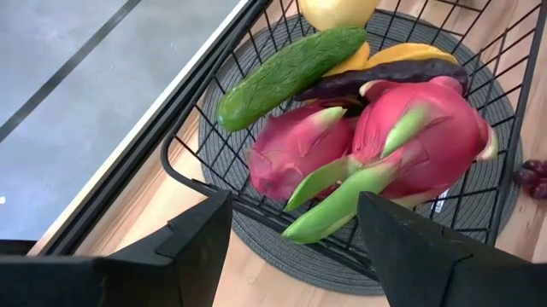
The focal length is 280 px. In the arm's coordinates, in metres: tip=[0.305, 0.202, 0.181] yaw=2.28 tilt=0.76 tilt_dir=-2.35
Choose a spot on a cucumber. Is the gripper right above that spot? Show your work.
Cucumber: at (287, 72)
Spot straight below the gripper: (301, 224)
Offset right in the picture ≈ -0.006 m
Offset up in the picture ≈ 0.131 m
Picture right, in the arm's axes = (cos(yaw), sin(yaw)) = (cos(2.28), sin(2.28)) = (-0.651, 0.759)
Picture up, in the arm's axes = (-sin(yaw), cos(yaw)) = (-0.759, -0.651)
Move = offset right * picture right + offset up * picture up = -0.006 * (-0.651, 0.759) + 0.131 * (-0.759, -0.651) = (-0.096, -0.090) m
Goal = tip + move = (0.305, 0.202) + (-0.096, -0.090) = (0.209, 0.112) m
Length of the move = sqrt((-0.096)^2 + (-0.090)^2) = 0.132 m
Lined up (within 0.02 m)? 0.132 >= 0.02, so no
